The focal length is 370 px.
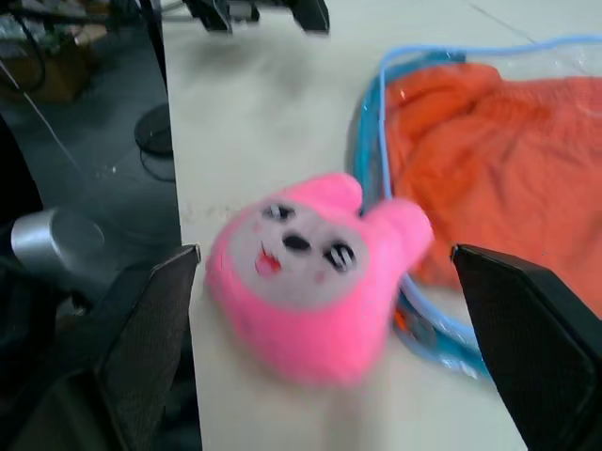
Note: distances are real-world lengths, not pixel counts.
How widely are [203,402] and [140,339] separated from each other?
0.408 feet

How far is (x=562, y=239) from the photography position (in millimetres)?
208

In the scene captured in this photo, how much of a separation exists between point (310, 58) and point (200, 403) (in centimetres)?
33.4

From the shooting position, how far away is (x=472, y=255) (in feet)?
0.31

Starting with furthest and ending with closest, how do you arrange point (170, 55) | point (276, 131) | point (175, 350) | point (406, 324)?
point (170, 55), point (276, 131), point (406, 324), point (175, 350)

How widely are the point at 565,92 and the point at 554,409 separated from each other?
12.20 inches

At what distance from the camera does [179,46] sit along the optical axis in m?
0.41

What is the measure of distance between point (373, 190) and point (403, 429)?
14.0 cm

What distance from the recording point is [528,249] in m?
0.21

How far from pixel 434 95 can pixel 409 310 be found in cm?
18.2

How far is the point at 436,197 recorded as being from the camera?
0.23 meters

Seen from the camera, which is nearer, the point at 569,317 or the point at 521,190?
the point at 569,317

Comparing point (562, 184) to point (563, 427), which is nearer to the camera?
point (563, 427)

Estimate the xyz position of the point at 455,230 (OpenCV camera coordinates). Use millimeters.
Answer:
(94, 4, 218)

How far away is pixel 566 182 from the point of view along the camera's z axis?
0.23 meters

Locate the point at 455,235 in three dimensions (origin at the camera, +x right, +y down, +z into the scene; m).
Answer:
(0.093, 0.006, 0.216)

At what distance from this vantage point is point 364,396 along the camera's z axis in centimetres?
17.1

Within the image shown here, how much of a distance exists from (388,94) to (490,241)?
145 mm

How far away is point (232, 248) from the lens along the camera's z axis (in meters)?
0.17

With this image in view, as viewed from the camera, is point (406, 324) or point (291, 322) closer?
point (291, 322)

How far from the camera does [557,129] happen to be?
259 millimetres

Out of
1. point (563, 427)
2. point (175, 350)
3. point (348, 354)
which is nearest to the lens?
point (563, 427)

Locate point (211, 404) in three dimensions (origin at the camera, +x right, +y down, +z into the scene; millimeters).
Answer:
(-40, 84, 172)
